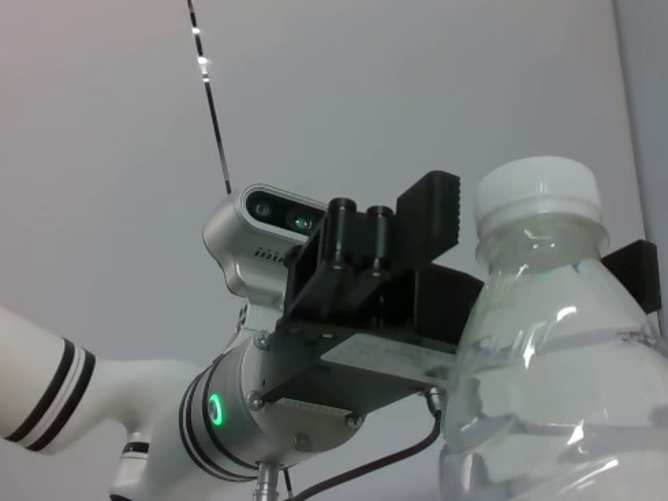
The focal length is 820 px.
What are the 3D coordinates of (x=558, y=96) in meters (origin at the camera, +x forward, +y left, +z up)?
(0.815, -0.222, 0.153)

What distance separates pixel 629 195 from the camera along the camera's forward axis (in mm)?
834

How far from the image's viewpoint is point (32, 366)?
0.427 metres

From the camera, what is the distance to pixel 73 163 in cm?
72.7

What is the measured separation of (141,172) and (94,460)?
25.6 cm

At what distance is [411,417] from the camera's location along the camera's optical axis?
79.7cm

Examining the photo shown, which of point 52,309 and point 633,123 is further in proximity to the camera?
point 633,123

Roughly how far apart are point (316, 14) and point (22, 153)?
0.926ft

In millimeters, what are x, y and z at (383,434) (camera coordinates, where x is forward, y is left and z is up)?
(792, -47, -178)

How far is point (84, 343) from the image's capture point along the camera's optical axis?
737mm

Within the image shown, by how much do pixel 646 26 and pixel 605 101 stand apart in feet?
0.266

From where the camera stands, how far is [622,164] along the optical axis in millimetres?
831

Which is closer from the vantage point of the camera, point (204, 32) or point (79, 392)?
point (79, 392)

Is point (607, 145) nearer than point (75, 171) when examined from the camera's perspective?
No

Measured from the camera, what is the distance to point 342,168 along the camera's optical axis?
77.4 cm

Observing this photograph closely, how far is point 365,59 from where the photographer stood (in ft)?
2.539

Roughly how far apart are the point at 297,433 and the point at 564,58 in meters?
0.613

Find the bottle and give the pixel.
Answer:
[571, 419]
